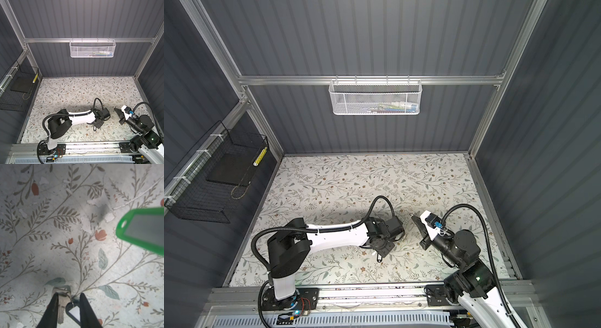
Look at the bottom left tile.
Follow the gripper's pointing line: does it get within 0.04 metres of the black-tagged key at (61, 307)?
yes
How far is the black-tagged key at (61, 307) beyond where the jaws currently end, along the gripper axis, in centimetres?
Something like 0.7 centimetres.
